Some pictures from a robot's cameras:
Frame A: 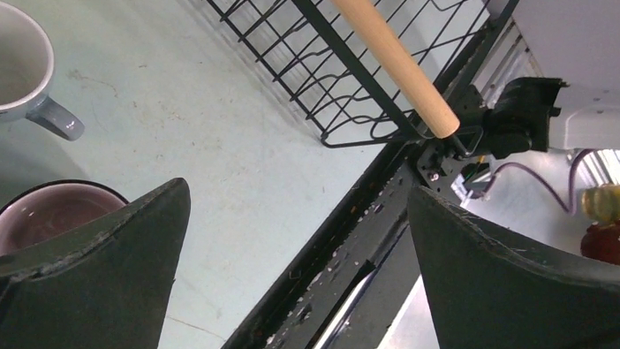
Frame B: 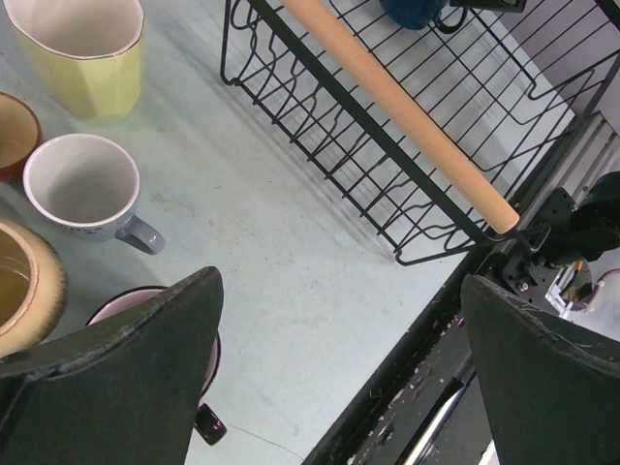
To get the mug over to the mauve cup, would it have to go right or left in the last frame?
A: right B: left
A: right
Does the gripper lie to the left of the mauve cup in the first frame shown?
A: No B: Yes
A: No
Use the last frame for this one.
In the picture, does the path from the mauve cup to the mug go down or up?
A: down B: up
B: up
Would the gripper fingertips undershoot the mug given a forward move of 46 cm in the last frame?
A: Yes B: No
B: No
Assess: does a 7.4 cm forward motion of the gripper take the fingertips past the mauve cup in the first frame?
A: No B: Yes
B: Yes
